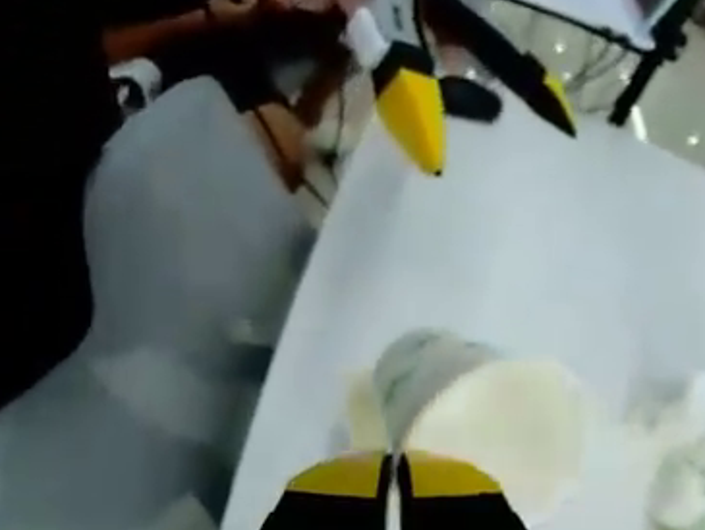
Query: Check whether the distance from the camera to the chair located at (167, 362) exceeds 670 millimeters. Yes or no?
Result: no
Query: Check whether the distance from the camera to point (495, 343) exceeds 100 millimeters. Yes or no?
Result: yes
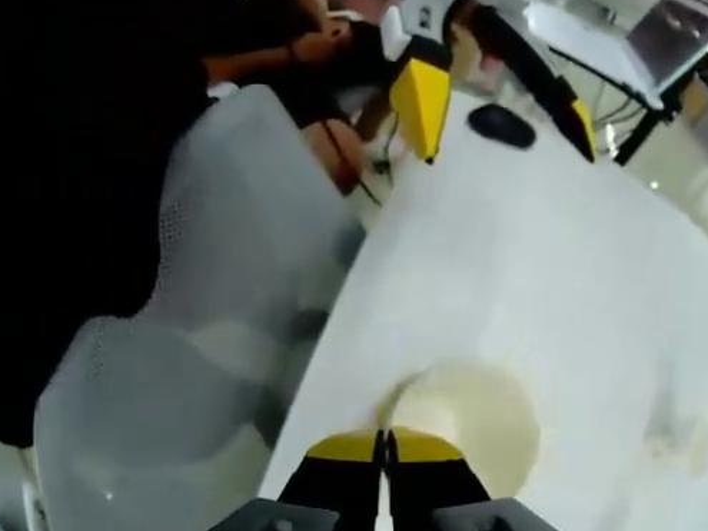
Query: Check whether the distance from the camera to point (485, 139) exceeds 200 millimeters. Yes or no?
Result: yes
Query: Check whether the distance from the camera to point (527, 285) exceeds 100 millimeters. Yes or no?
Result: yes
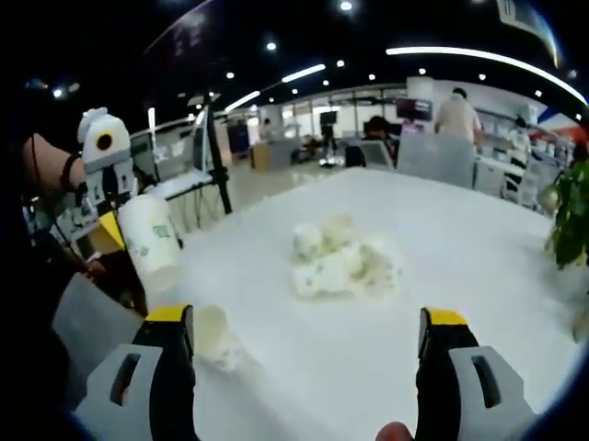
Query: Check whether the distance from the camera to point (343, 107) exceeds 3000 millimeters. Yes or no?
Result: yes
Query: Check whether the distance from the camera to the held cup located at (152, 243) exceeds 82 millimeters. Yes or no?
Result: yes
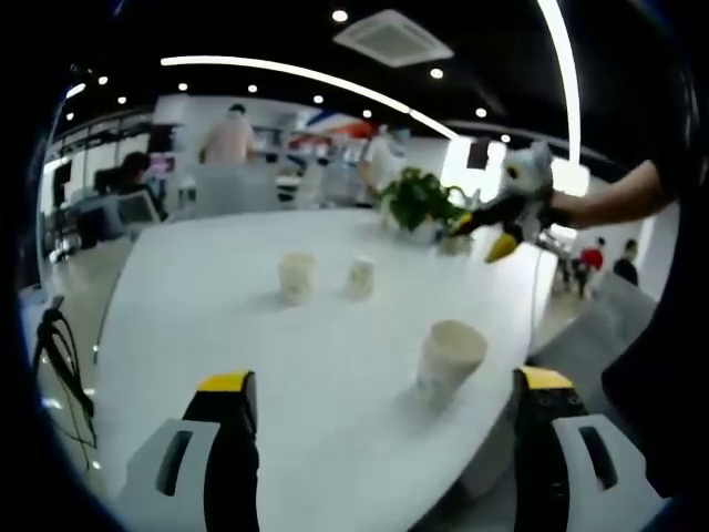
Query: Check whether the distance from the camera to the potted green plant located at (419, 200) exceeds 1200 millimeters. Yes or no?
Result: no
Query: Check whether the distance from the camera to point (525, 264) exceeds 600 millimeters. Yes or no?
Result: yes
